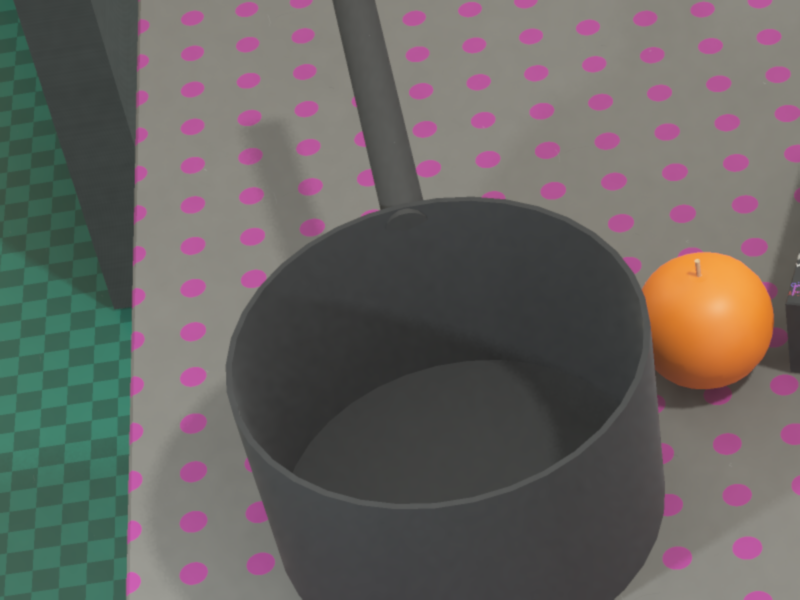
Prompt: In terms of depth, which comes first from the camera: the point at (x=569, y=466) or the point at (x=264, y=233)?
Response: point at (x=569, y=466)

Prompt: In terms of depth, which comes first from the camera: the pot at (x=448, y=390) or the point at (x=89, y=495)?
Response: pot at (x=448, y=390)

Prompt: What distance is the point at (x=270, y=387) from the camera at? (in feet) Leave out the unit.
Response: 4.4

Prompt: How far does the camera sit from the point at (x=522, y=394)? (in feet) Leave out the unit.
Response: 4.5

